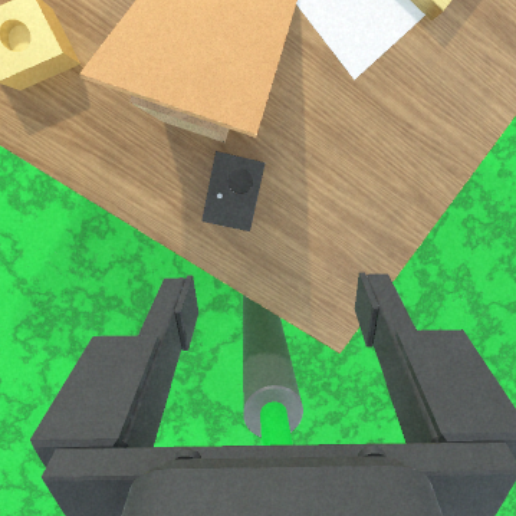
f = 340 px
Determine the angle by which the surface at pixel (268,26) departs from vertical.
About 51 degrees
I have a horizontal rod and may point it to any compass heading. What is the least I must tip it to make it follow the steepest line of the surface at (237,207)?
About 0 degrees
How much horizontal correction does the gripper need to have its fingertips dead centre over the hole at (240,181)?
About 3.3 centimeters
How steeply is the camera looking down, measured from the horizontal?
About 75 degrees
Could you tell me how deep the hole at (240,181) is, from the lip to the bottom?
About 0.7 centimeters
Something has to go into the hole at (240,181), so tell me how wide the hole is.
About 3.2 centimeters
